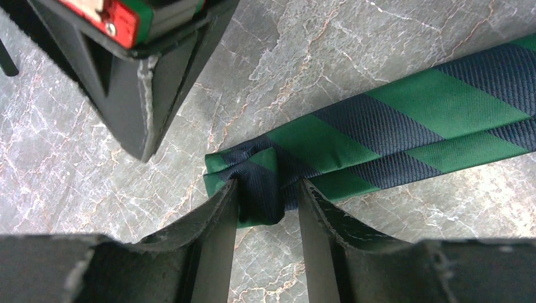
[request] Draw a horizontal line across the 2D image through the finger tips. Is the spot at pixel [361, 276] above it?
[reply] no
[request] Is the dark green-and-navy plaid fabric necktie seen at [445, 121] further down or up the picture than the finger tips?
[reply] up
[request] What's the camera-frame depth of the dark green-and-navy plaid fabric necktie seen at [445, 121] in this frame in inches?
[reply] 4.5 in
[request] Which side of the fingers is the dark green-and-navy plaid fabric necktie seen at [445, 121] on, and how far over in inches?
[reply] 3.0 in right
